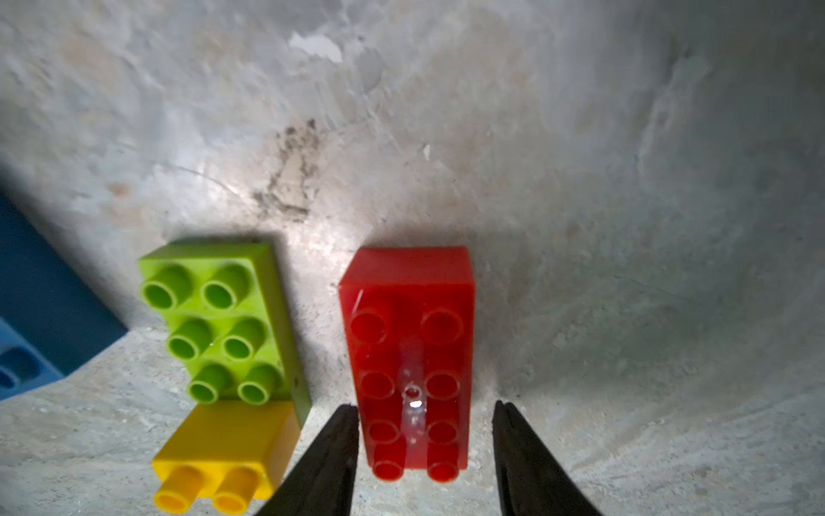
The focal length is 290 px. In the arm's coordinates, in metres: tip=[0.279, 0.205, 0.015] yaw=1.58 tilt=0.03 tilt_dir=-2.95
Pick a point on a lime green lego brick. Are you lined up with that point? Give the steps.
Lime green lego brick: pixel (210, 285)
Spot straight below the gripper: (419, 420)
Error right in the picture ~ -0.055 m
Error up in the picture ~ 0.049 m
Picture right, in the arm's axes = (cos(yaw), sin(yaw)) = (cos(1.58), sin(1.58)) = (-0.009, 1.000)
Picture up, in the arm's axes = (-sin(yaw), cos(yaw)) = (-1.000, -0.009)
Move = error right * picture right + error up * picture up = -0.055 * (-0.009, 1.000) + 0.049 * (-1.000, -0.009) = (-0.049, -0.055) m
Target = tip + move = (0.279, 0.205) + (-0.049, -0.055) = (0.230, 0.150) m
Length of the move = sqrt((-0.049)**2 + (-0.055)**2) = 0.074 m
Lined up (within 0.02 m)? 0.074 >= 0.02, so no
